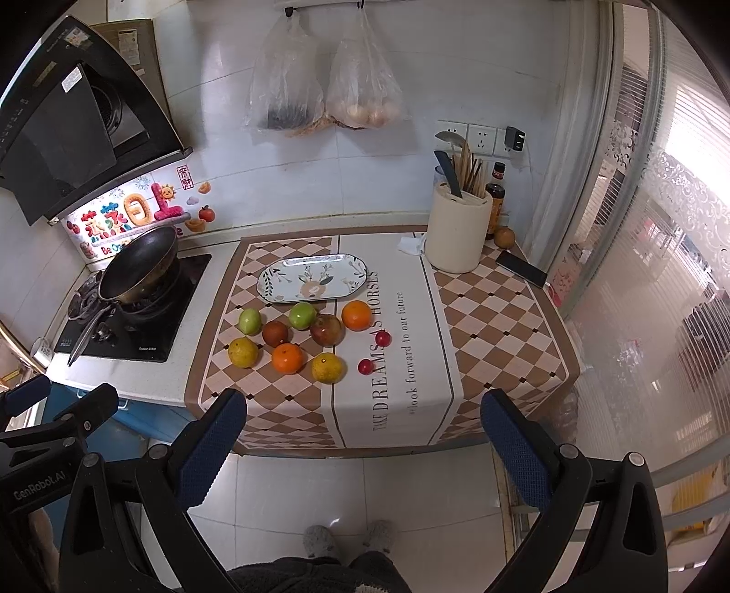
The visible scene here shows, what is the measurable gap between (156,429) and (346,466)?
81.8cm

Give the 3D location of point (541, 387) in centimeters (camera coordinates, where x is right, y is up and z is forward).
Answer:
(38.4, -16.7, 50.6)

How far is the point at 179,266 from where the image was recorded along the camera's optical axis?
2.298 feet

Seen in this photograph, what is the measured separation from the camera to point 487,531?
2.755 feet

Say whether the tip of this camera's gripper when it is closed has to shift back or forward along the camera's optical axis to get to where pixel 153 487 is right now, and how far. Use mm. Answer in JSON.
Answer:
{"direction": "back", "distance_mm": 80}

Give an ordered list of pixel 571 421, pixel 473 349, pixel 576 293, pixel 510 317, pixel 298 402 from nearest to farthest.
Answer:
pixel 298 402 < pixel 473 349 < pixel 510 317 < pixel 576 293 < pixel 571 421

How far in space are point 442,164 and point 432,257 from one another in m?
0.244

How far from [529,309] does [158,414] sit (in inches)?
41.46

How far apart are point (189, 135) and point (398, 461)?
1.412 m

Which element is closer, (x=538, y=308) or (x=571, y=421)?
(x=538, y=308)

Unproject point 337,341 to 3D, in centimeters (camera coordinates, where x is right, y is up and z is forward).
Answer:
(-5.4, -6.5, 58.3)

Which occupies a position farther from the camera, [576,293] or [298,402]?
[576,293]

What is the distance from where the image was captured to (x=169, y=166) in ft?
2.023

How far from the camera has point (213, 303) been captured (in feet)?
2.206

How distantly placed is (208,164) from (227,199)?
0.431 ft

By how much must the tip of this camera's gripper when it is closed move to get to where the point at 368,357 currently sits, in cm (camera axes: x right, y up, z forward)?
(1.0, -5.8, 42.9)

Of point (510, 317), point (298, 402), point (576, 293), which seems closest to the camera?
point (298, 402)

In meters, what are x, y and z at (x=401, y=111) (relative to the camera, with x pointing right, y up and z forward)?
(0.085, 0.444, 0.515)

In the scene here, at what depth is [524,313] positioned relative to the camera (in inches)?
24.07

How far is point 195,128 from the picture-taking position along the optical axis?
0.549 m

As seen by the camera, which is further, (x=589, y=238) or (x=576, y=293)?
(x=576, y=293)

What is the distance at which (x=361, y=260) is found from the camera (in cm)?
70.3

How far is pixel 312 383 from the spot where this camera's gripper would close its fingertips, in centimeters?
42.1

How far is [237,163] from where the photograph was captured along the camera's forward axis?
659 mm

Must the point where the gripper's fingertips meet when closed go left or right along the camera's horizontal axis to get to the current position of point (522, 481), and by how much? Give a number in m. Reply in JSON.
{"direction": "right", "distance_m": 0.052}

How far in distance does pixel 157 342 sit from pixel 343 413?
0.516 metres

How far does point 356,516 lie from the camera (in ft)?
3.077
